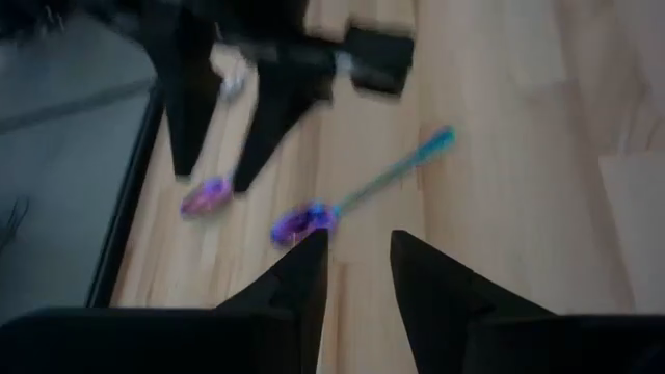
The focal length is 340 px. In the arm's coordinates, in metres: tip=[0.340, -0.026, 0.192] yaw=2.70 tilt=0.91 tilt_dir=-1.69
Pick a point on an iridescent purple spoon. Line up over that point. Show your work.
Iridescent purple spoon: at (315, 216)
Going straight down, the gripper lands at: (441, 322)
Error right in the picture ≈ -0.106 m
Error up in the picture ≈ 0.103 m
Picture right, in the arm's axes = (cos(yaw), sin(yaw)) = (cos(2.70), sin(2.70)) = (-0.904, 0.427)
Picture up, in the arm's axes = (-sin(yaw), cos(yaw)) = (-0.427, -0.904)
Move = error right × picture right + error up × picture up = -0.106 × (-0.904, 0.427) + 0.103 × (-0.427, -0.904) = (0.052, -0.138) m
Target = tip + move = (0.340, -0.026) + (0.052, -0.138) = (0.392, -0.164) m
Length of the move = √(0.052² + (-0.138)²) = 0.147 m
Lined up before moving (within 0.02 m)? 0.147 ≥ 0.02, so no
